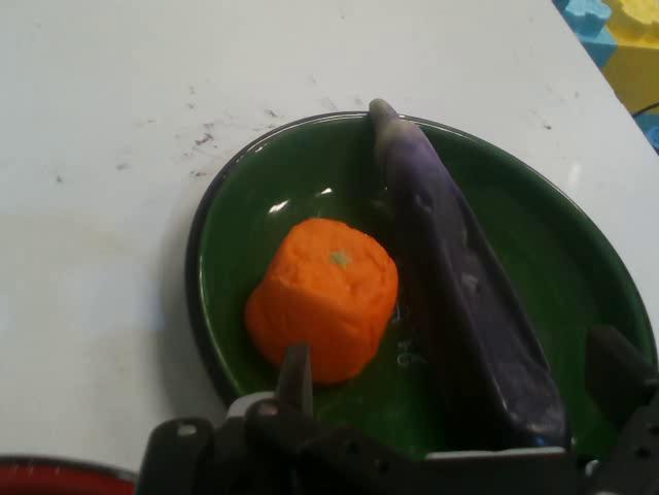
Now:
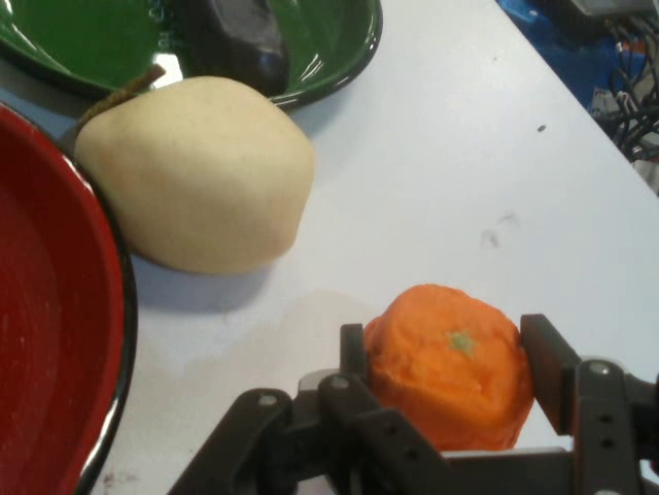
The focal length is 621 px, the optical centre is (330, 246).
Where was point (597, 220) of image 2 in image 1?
out of view
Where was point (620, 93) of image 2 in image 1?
out of view
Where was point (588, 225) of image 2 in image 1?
out of view
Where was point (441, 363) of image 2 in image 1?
moved
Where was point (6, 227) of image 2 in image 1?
out of view
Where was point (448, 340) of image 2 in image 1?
moved
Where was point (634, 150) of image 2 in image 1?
out of view
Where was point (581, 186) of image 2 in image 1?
out of view
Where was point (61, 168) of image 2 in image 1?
out of view
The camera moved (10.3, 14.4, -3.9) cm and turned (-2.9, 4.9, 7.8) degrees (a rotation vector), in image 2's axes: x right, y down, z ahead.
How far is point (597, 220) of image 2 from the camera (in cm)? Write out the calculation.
Same point in image 1: out of view, so can't triangulate
Depth ≈ 34.4 cm
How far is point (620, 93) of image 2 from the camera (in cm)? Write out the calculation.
Same point in image 1: out of view, so can't triangulate
Depth ≈ 71.0 cm
